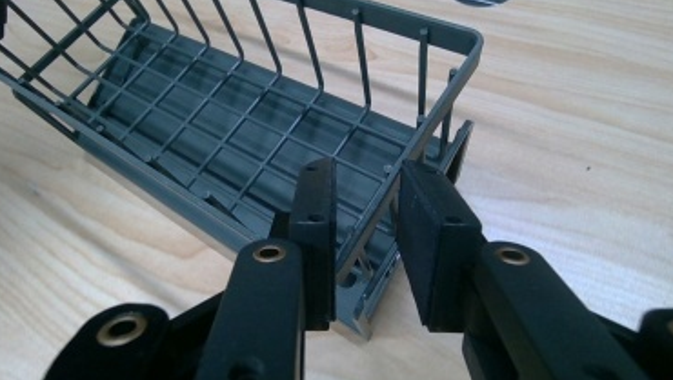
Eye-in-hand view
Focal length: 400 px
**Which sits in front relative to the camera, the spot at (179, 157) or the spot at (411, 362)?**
The spot at (411, 362).

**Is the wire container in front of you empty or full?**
Empty

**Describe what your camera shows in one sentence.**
Two black gripper fingers are positioned on either side of the rim of a dark wire rack with a tray beneath it, on a light wood-grain surface.

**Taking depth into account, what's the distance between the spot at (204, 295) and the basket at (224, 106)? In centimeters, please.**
11.2 centimetres.

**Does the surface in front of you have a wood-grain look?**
Yes, the surface has a light wood-grain look.

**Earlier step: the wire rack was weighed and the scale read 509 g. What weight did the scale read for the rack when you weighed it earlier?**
509 g

